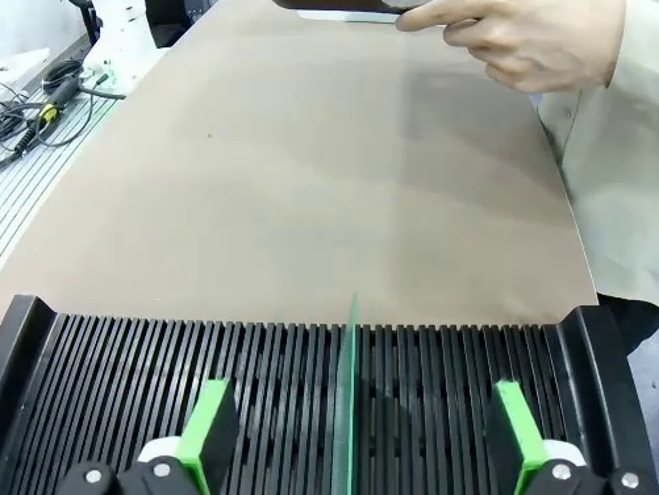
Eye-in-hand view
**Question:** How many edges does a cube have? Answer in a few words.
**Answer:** Twelve edges.

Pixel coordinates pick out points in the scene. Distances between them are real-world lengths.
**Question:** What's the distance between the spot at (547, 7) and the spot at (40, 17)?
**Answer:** About 364.2cm apart.

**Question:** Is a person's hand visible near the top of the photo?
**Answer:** Yes, at the upper right.

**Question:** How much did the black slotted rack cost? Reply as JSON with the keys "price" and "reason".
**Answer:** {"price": null, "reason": "The photo doesn't show what it cost."}

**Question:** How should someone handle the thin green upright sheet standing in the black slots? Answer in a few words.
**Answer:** Gently, by its edges, lifting straight up.

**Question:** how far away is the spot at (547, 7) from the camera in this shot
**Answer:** Maybe 24.3cm.

